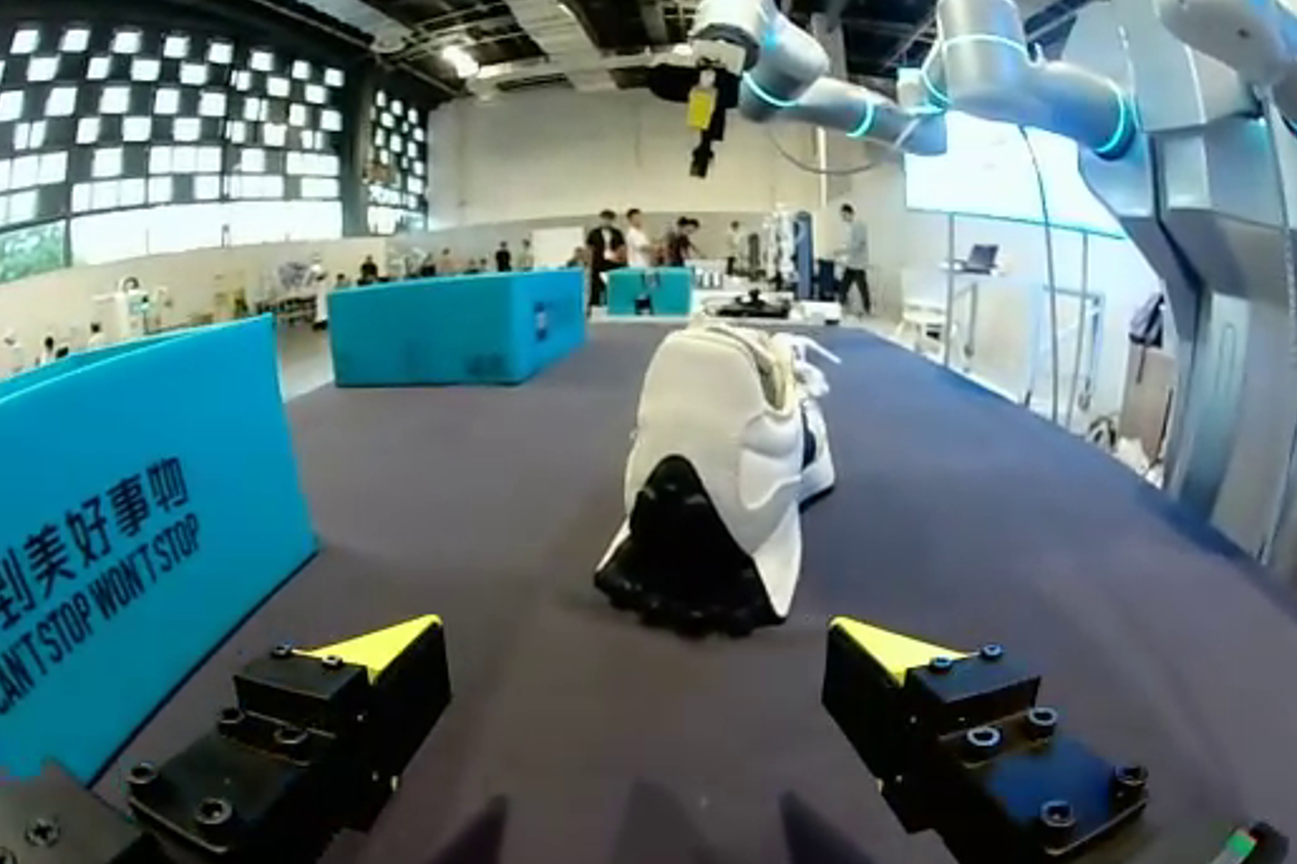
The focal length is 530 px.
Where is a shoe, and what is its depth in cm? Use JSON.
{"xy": [703, 557], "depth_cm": 20.4}
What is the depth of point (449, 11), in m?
4.802
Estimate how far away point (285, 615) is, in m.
0.207
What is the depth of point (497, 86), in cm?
658.3
